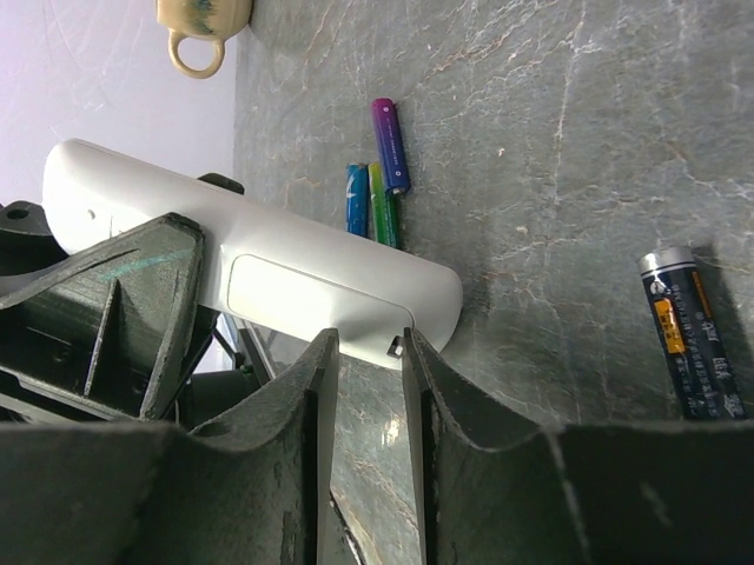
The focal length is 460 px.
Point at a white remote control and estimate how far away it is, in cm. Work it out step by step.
Position in the image: (295, 276)
Edge pixels: (43, 188), (453, 329)
Size in the image = √((453 − 43)² + (329 − 188)²) = 434 px
Actual size ≈ 13.8 cm
Depth = focal length × actual size / size in the image = 460 × 13.8 / 434 = 14.6 cm
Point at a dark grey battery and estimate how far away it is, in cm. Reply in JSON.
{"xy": [700, 367], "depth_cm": 8.3}
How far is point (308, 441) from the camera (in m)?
0.074
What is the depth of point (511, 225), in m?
0.138
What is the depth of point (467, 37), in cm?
15.5
